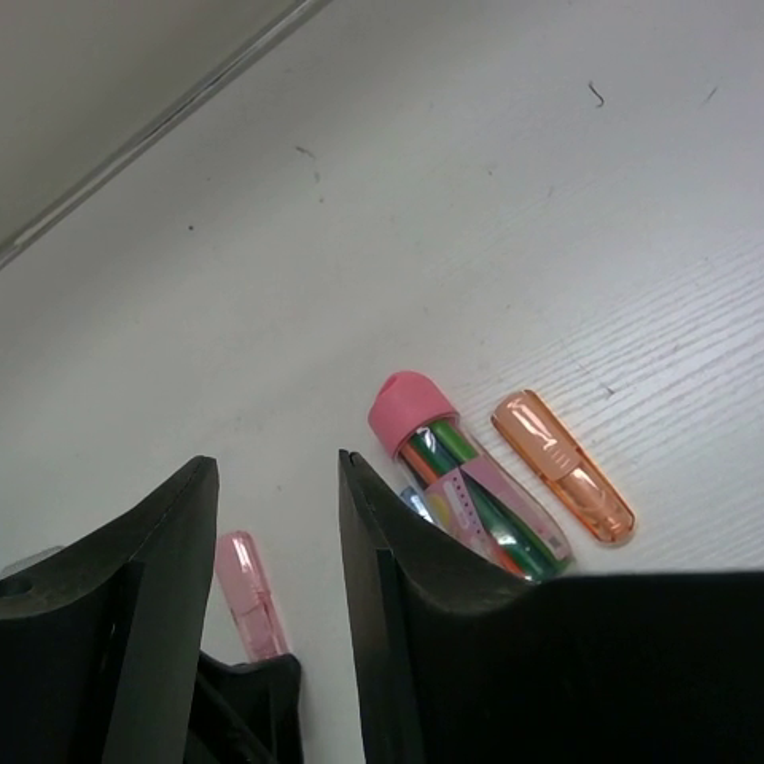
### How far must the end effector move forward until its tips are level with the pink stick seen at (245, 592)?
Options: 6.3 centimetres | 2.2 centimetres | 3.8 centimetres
6.3 centimetres

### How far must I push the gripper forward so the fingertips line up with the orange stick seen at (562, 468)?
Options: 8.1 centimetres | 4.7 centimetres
8.1 centimetres

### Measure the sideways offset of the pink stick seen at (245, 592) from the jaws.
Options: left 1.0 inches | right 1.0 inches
left 1.0 inches

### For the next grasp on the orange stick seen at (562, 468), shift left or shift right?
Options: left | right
right

